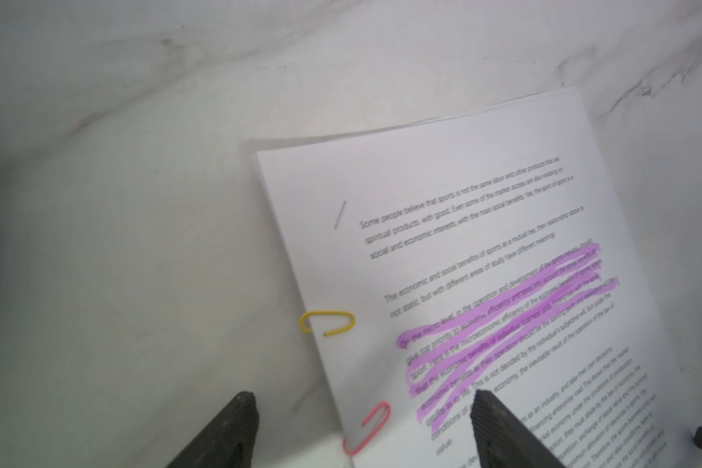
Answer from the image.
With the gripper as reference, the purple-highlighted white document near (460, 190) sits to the right.
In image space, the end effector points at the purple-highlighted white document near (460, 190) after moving up.
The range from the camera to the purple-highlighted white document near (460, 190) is 14 cm.
